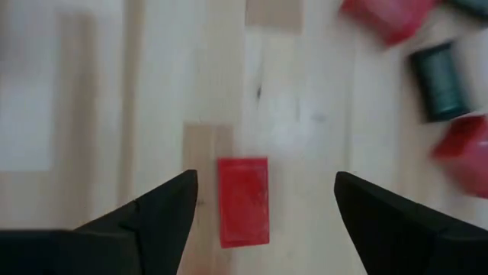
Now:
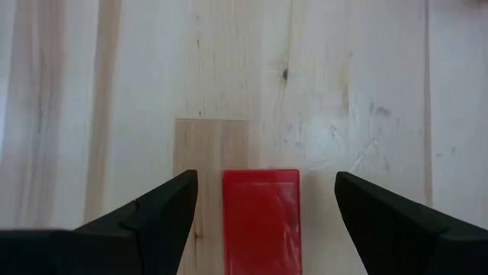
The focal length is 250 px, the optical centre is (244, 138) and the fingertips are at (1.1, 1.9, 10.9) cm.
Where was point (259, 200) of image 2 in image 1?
[242, 178]
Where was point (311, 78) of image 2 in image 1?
[276, 95]
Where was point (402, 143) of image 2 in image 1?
[332, 140]
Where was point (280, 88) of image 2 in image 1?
[255, 101]
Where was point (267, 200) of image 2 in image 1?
[246, 179]
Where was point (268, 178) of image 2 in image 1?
[248, 163]
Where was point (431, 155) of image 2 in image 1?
[350, 147]
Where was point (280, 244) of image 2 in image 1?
[256, 210]
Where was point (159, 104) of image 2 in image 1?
[171, 111]
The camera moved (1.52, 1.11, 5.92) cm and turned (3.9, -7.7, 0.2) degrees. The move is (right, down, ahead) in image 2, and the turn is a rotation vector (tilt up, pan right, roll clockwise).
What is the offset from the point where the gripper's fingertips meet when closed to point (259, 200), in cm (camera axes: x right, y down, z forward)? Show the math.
In image 1: (242, 178)
Lens distortion: small
Without the rotation = (242, 178) rotated by (-3.9, 7.7, -0.2) degrees = (276, 196)
Parallax in x = 276 − 259 = 17 px
Pixels from centre = 276 − 244 = 32 px
Depth = (focal length × move right − pixels from centre × move ahead) / parallax = (250 × 1.52 − 32 × 5.92) / 17 = (380 − 189.44) / 17 = 190.56 / 17 = 11.2 cm
Right of the camera = (x − centre x) × depth / focal length = (259 − 244) × 11.2 / 250 = 0.7 cm
Down from the camera = (y − centre y) × depth / focal length = (200 − 138) × 11.2 / 250 = 2.8 cm
Offset = (right, down, depth) − fingertips = (0.7, 2.8, 11.2) − (1.1, 1.9, 10.9) = (-0.4, 0.9, 0.3) cm
If I closed now, would that point be between the fingertips? yes
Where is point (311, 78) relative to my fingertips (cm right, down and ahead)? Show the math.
In image 1: (276, 95)
Lens distortion: small
Without the rotation = (276, 95) rotated by (-3.9, 7.7, -0.2) degrees = (310, 111)
Parallax in y = 111 − 78 = 33 px
Pixels from centre = 111 − 138 = -27 px
Depth = (focal length × move down − pixels from centre × move ahead) / parallax = (250 × 1.11 − (-27) × 5.92) / 33 = (277.5 − (-159.84)) / 33 = 437.34 / 33 = 13.3 cm
Right of the camera = (x − centre x) × depth / focal length = (311 − 244) × 13.3 / 250 = 3.6 cm
Down from the camera = (y − centre y) × depth / focal length = (78 − 138) × 13.3 / 250 = -3.2 cm
Offset = (right, down, depth) − fingertips = (3.6, -3.2, 13.3) − (1.1, 1.9, 10.9) = (2.5, -5.1, 2.4) cm
If I closed now, would that point be between the fingertips? no
